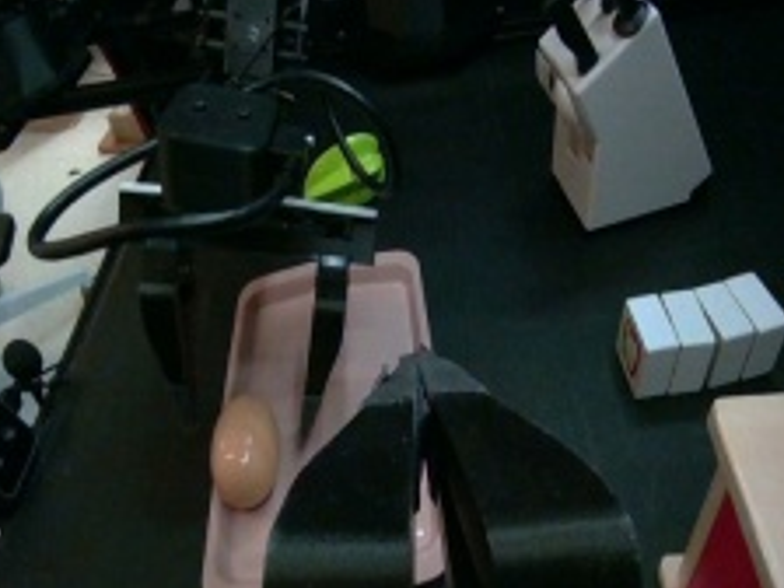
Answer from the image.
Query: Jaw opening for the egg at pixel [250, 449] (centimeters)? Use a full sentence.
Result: Edge to edge, the egg at pixel [250, 449] spans 3.8 cm.
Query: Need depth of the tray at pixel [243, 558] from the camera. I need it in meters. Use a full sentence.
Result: Measured from the camera, the tray at pixel [243, 558] is 0.321 m away.
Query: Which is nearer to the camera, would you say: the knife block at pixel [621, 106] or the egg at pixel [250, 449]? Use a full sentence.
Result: Of the egg at pixel [250, 449] and the knife block at pixel [621, 106], the one nearer the lens is the egg.
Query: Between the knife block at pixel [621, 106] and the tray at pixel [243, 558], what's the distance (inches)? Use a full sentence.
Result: The distance separating the knife block at pixel [621, 106] and the tray at pixel [243, 558] is roughly 13.3 in.
